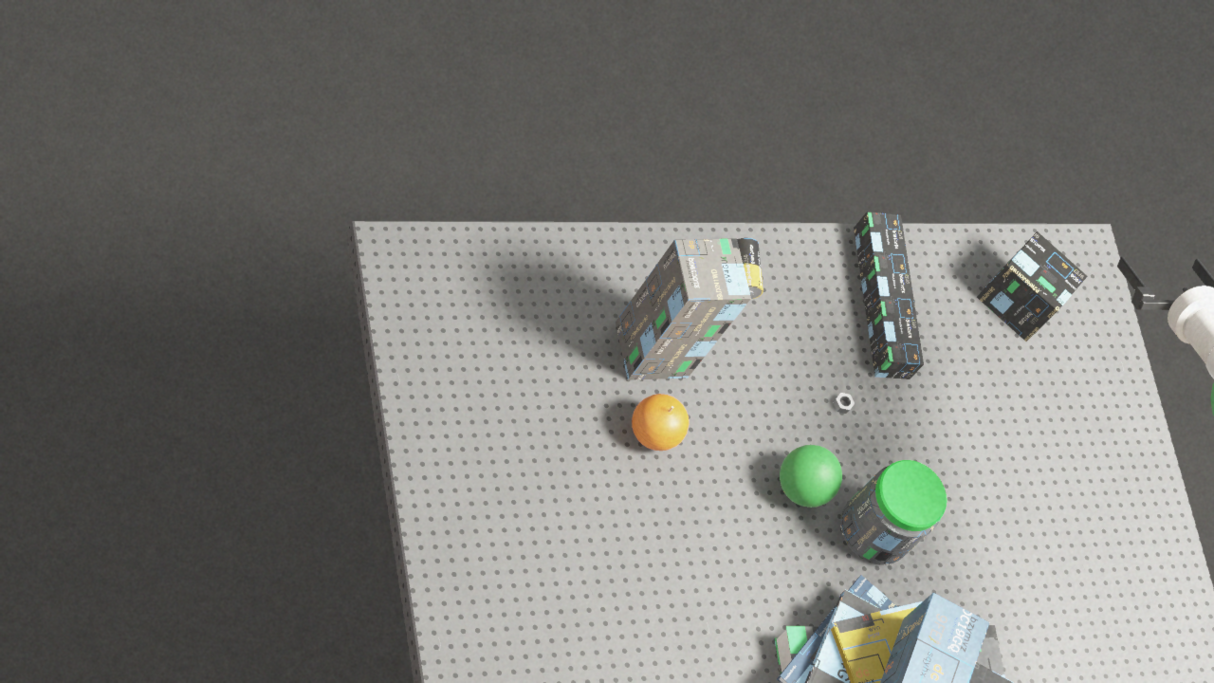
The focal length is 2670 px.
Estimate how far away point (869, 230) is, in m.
3.01
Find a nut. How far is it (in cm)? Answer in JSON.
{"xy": [840, 406], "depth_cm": 292.7}
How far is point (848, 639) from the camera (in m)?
2.73
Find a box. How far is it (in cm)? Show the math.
Pixel: (1032, 286)
Endpoints: (1003, 319), (1061, 254)
Size in the image = sqrt((1061 - 1003)**2 + (319 - 254)**2) = 87 px
True size ~ 10.1 cm
Depth = focal length * true size / size in the image = 2670 * 10.1 / 87 = 310.0 cm
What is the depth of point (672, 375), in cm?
287.5
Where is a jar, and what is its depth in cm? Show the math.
Pixel: (893, 512)
Endpoints: (854, 551), (933, 472)
Size in the image = sqrt((933 - 854)**2 + (551 - 472)**2) = 112 px
True size ~ 12.2 cm
Depth = focal length * true size / size in the image = 2670 * 12.2 / 112 = 290.8 cm
